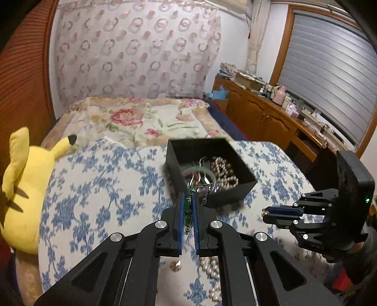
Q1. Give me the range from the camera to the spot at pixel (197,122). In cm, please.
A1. ~107.9 cm

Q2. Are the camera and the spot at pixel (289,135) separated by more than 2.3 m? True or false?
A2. false

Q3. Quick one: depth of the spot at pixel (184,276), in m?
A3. ~0.150 m

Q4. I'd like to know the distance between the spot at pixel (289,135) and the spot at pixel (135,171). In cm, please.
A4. ~140.6 cm

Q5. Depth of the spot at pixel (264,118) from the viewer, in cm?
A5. ~136.9 cm

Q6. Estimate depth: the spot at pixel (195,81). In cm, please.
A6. ~194.4 cm

